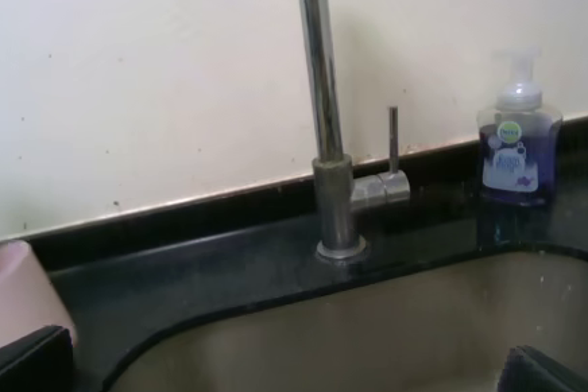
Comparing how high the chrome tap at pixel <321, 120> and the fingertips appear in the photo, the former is higher.
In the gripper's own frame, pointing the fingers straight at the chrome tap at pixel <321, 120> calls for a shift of 2.5cm right and 4.6cm down.
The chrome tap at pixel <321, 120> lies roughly 32.7cm from the fingertips.
